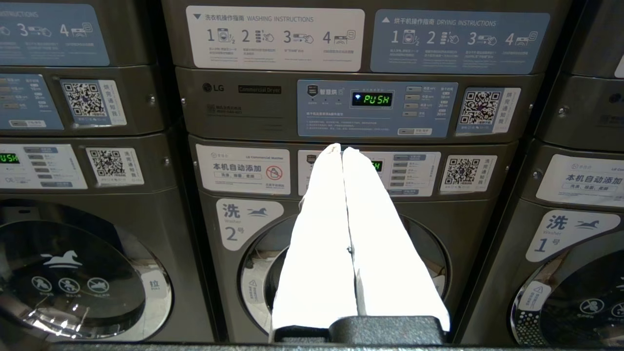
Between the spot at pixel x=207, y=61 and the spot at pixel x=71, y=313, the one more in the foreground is the spot at pixel x=207, y=61.
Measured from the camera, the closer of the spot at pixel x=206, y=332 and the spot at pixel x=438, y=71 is the spot at pixel x=438, y=71.
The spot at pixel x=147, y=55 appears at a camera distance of 57 cm.
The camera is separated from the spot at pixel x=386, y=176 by 64 cm.
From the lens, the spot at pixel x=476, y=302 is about 87 cm away.
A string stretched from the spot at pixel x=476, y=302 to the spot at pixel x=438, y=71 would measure 66 cm.
